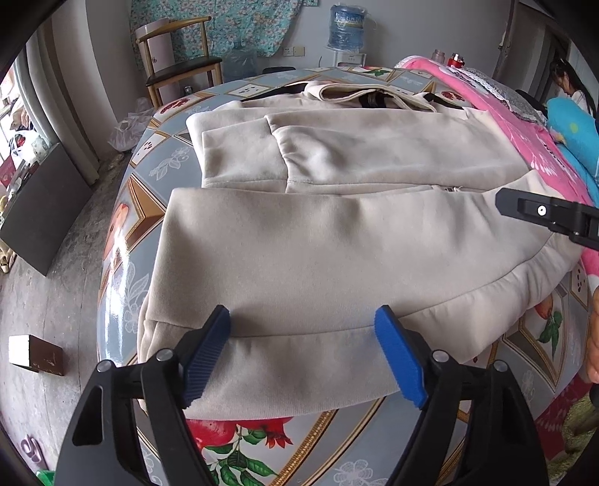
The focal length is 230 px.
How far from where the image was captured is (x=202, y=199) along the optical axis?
0.14 m

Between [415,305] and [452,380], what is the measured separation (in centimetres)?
7.2

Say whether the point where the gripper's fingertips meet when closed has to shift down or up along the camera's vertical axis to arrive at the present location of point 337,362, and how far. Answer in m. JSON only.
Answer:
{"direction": "down", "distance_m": 0.021}

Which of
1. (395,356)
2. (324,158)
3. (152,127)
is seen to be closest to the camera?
(395,356)

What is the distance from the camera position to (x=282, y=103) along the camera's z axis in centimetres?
27.3

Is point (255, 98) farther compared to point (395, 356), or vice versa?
point (255, 98)

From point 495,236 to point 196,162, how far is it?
30.7 cm

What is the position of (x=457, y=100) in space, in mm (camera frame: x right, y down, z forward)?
(355, -342, 340)

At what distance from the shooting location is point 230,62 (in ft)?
3.78

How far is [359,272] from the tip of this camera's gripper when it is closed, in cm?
4.2

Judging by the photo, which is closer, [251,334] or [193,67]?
[251,334]

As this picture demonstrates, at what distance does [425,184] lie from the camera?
0.17 m

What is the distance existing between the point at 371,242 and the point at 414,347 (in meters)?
0.08

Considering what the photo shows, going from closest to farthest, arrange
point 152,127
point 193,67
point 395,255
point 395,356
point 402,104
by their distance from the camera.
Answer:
point 395,356 < point 395,255 < point 402,104 < point 152,127 < point 193,67

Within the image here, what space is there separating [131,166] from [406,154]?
1.173ft

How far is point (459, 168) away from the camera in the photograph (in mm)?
194

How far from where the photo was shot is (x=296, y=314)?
12.0 centimetres

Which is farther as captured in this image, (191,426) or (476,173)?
(476,173)

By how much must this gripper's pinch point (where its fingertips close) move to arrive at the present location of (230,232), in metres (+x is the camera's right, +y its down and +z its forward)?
(-0.042, -0.046, 0.004)

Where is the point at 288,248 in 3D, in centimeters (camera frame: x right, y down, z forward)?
(-0.7, -0.2, 13.7)

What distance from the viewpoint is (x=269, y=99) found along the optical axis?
0.28 metres

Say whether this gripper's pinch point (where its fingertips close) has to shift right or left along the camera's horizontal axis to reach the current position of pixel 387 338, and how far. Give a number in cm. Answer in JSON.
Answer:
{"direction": "right", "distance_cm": 4.2}

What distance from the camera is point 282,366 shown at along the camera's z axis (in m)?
0.10

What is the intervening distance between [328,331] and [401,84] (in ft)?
1.78

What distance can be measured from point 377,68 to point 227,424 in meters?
0.71

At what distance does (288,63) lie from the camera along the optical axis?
1.39 meters

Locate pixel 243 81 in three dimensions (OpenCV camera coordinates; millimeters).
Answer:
(-119, -357, 375)
